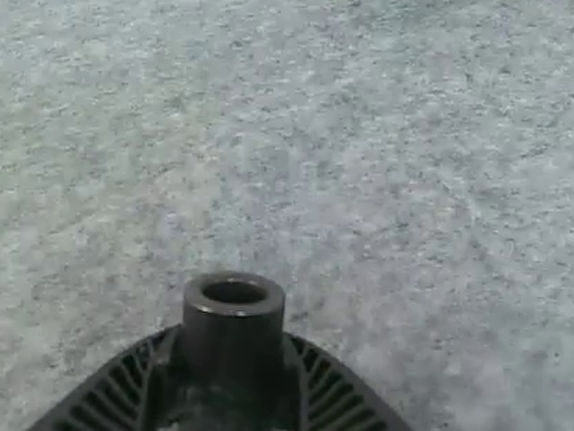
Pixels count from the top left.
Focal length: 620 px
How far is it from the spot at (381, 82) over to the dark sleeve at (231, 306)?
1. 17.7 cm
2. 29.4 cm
1. 17.7 cm
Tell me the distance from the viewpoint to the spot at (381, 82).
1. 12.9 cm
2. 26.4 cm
2. 26.4 cm
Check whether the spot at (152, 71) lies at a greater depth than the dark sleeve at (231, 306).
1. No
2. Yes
2. Yes
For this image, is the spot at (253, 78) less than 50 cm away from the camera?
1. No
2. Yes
2. Yes
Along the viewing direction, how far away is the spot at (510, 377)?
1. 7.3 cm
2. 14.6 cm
2. 14.6 cm
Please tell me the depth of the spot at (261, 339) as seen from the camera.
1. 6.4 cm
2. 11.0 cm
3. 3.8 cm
2. 11.0 cm
